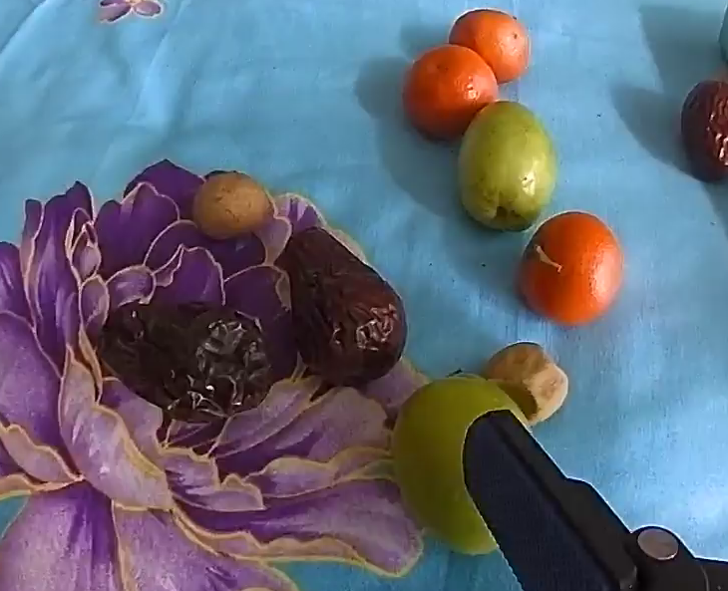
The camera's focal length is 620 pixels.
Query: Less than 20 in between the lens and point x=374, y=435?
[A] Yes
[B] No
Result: [A]
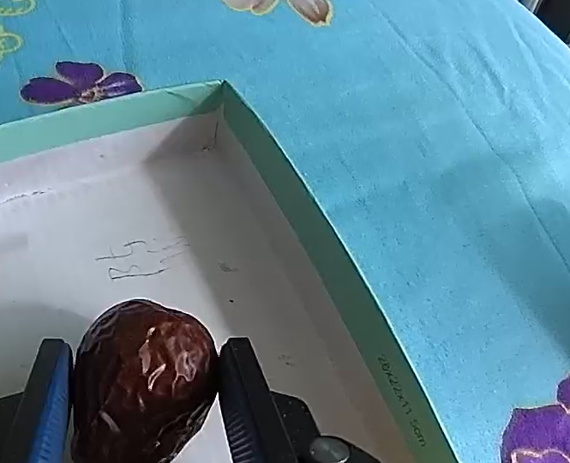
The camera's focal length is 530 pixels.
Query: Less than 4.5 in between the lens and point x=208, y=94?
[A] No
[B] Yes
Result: [A]
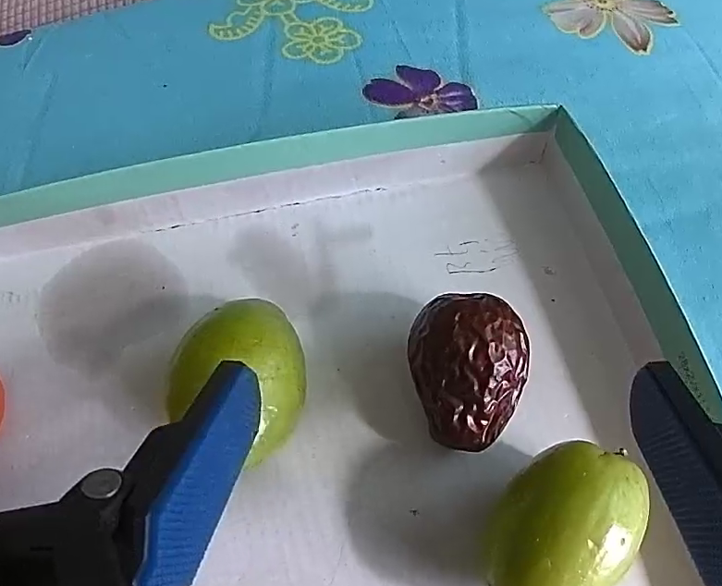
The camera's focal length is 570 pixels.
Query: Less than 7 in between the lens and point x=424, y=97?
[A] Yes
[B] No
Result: [B]
